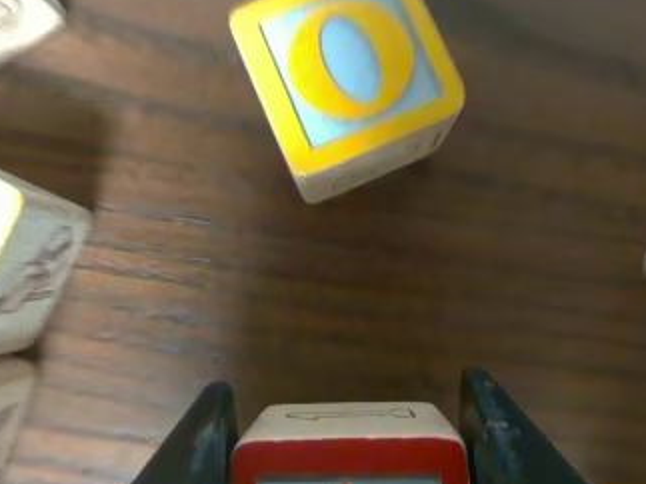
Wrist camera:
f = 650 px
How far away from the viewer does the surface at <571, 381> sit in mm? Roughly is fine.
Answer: 123 mm
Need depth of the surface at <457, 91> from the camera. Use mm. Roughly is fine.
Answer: 98 mm
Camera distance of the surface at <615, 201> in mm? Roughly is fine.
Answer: 126 mm
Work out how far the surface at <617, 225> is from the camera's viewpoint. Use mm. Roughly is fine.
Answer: 125 mm
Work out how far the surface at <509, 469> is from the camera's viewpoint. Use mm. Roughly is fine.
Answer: 69 mm
